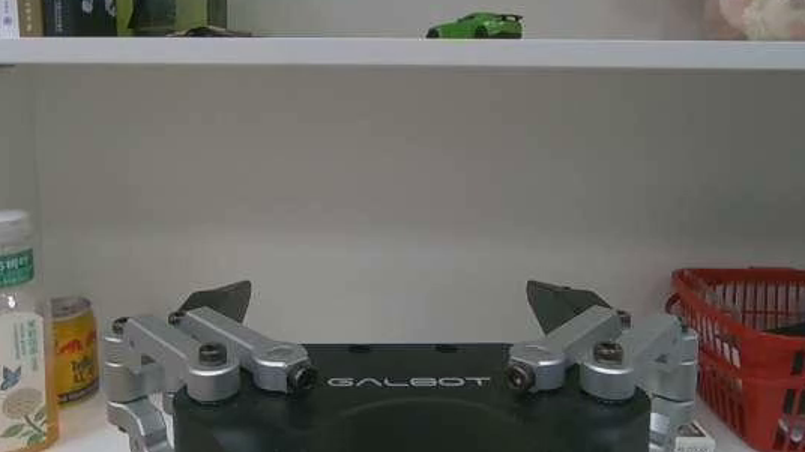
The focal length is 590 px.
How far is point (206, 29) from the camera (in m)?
0.446
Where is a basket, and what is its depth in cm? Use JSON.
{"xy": [769, 385], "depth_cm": 48.9}
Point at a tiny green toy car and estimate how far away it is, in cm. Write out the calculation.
Position in the image: (475, 24)
Edges: (442, 25), (521, 25)
Size in pixels = 521 − 442 = 79 px
Actual size ≈ 6.4 cm
Distance from the camera = focal length × actual size ÷ size in pixels = 590 × 6.4 ÷ 79 = 47.8 cm
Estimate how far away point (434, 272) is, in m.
0.673
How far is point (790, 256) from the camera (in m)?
0.642
